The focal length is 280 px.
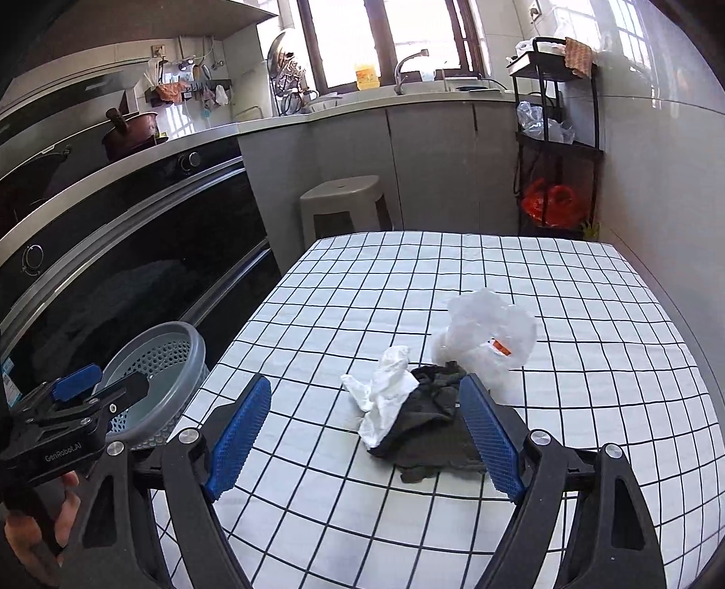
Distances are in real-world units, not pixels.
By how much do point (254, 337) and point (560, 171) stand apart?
47.13 inches

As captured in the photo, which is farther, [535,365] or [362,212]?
[362,212]

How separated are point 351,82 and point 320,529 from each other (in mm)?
2095

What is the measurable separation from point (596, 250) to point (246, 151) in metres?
0.970

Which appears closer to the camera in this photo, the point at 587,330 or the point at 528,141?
the point at 587,330

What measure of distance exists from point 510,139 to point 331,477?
3.943ft

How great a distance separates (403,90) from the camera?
126.1 cm

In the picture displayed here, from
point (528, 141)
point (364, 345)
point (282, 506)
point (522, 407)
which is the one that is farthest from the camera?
point (528, 141)

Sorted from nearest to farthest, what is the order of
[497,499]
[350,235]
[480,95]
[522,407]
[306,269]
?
[497,499] < [522,407] < [306,269] < [350,235] < [480,95]

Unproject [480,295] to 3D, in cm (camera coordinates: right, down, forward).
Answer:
(9.2, 0.0, 20.6)

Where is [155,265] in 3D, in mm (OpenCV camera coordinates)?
(-469, -73, 514)

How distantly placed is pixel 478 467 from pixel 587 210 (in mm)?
878

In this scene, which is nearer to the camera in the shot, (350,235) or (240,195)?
(350,235)

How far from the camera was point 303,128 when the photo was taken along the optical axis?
104.7 cm

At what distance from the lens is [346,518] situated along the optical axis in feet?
0.571

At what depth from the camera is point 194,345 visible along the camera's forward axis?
1.208ft

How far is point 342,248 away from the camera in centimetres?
58.0

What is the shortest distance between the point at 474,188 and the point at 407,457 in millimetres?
1127

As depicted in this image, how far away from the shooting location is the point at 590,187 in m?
0.621

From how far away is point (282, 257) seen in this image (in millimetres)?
1001

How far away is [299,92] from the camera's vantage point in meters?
1.311

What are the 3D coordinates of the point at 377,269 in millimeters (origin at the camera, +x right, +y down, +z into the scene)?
(26, -43, 487)

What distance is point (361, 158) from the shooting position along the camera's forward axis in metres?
1.144
